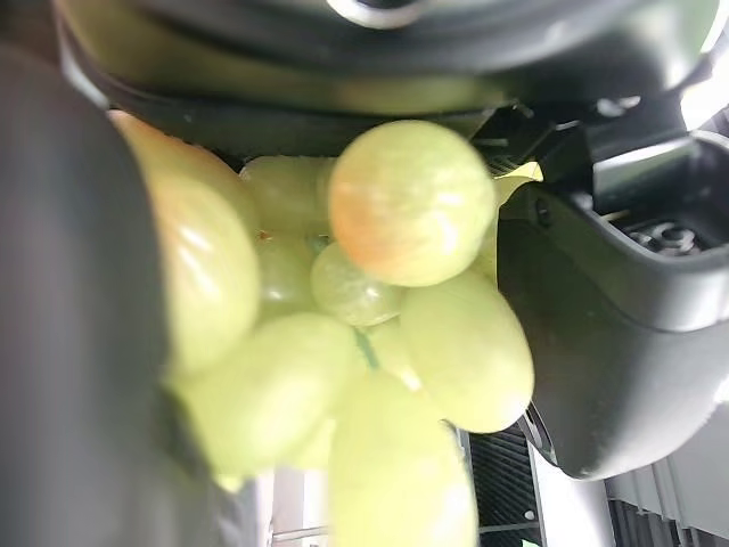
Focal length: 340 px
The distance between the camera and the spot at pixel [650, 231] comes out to 52 mm.
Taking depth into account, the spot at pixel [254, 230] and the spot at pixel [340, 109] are 32 mm apart.
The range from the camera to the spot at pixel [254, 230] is 73 mm.
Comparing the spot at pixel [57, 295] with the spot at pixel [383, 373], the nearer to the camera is the spot at pixel [57, 295].
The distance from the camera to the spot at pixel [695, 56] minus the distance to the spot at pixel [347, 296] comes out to -25 mm.
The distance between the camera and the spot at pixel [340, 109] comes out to 54 mm.
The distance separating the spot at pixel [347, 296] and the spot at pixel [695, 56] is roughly 63 mm.
